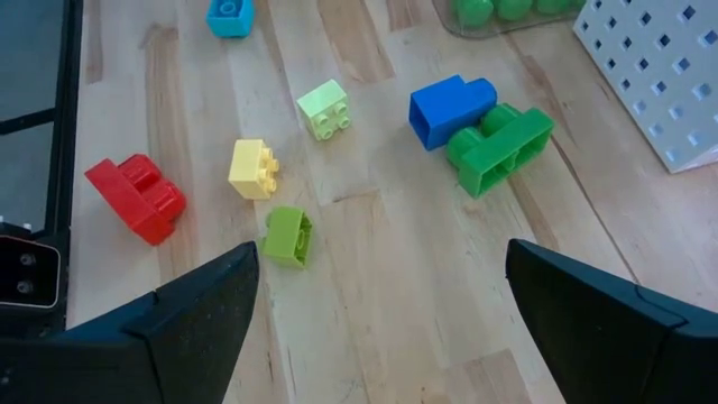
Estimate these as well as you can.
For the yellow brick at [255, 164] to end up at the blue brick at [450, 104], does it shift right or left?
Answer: Right
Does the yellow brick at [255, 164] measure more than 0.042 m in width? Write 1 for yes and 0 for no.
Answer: 0
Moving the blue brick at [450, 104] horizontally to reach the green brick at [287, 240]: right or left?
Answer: Left
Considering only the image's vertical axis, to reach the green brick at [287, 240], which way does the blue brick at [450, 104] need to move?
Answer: Down
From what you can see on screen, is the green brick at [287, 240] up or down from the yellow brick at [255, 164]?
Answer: Down
